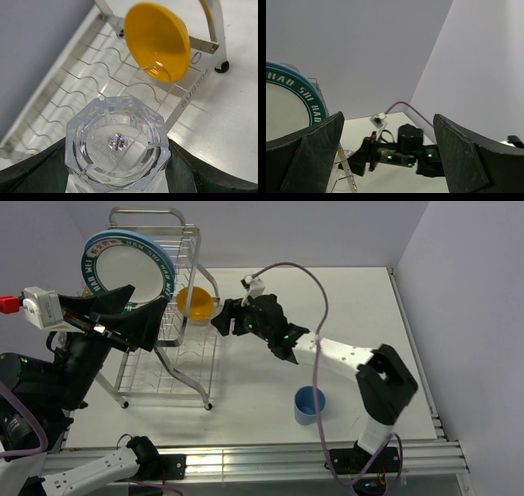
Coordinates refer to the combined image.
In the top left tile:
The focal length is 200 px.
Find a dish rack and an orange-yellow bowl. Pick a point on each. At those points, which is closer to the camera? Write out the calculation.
Dish rack: at (85, 83), depth ≈ 49.1 cm
Orange-yellow bowl: at (157, 41), depth ≈ 33.2 cm
Depths: 33.2 < 49.1
Closer: orange-yellow bowl
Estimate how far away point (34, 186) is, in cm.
8.8
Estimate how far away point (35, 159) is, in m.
0.100
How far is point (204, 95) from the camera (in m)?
0.340
